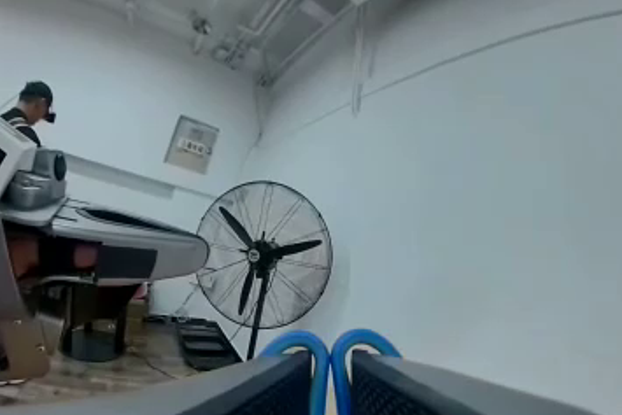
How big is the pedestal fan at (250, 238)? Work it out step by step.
Real size ≈ 73.2 cm
Endpoints: (221, 196), (303, 314)
Apparent size = sqrt((303 - 221)^2 + (314 - 196)^2) = 144 px
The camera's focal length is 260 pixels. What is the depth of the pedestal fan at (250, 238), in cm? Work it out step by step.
Depth = focal length * real size / apparent size = 260 * 73.2 / 144 = 132.2 cm
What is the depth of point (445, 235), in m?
0.928
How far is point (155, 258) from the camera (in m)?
0.143
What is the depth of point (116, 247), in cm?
12.3
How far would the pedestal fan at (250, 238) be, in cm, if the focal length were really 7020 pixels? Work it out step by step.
Depth = focal length * real size / apparent size = 7020 * 73.2 / 144 = 3568.5 cm
